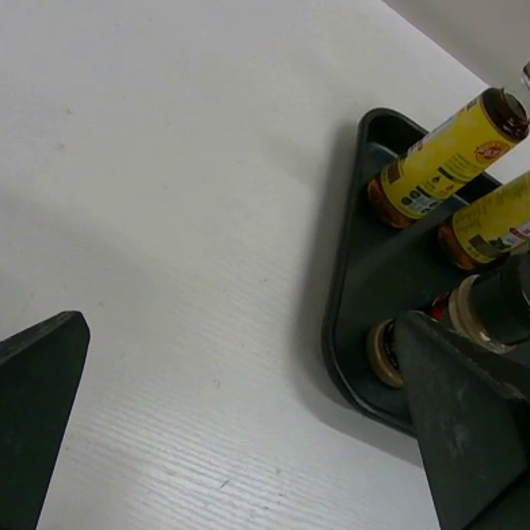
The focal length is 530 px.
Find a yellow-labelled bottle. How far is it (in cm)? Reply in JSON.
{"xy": [457, 152], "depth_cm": 31.5}
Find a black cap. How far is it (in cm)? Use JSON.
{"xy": [519, 301], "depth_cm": 23.0}
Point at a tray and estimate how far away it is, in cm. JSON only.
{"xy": [391, 271], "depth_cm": 35.5}
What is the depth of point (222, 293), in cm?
28.1
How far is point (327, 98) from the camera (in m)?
0.404
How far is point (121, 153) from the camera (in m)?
0.287
